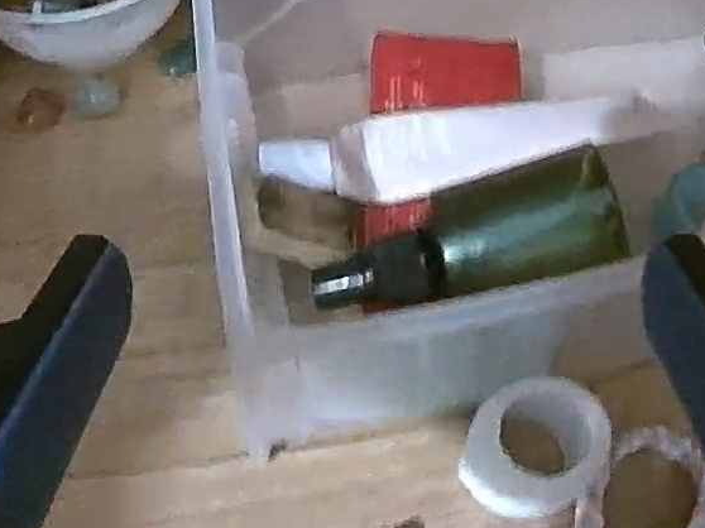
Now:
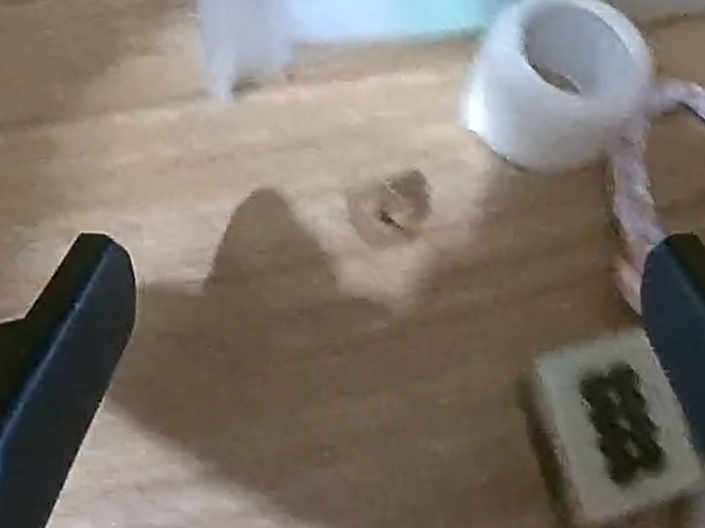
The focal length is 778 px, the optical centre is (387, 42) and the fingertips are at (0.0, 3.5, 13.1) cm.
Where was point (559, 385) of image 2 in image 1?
out of view
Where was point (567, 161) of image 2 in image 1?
[540, 510]
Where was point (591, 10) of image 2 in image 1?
[562, 395]
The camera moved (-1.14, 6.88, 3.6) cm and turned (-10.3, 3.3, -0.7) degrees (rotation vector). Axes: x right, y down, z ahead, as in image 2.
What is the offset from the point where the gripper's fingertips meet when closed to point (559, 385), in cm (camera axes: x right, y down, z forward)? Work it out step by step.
In image 1: out of view, so can't triangulate
Depth by eye ≈ 12.8 cm
Right of the camera ≈ 3.1 cm
Down from the camera ≈ 6.2 cm
From the fingertips = (right, down, depth) − fingertips = (3.1, 6.2, 12.8) − (0.0, 3.5, 13.1) = (3.1, 2.7, -0.3) cm
Would closing now pinch that exact spot? no
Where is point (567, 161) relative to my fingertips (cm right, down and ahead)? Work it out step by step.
In image 1: (540, 510)
Lens distortion: too large to triangulate
Depth by eye ≈ 17.1 cm
Right of the camera ≈ 4.1 cm
Down from the camera ≈ 2.7 cm
From the fingertips = (right, down, depth) − fingertips = (4.1, 2.7, 17.1) − (0.0, 3.5, 13.1) = (4.1, -0.8, 4.0) cm
Would closing now pinch that exact spot? no
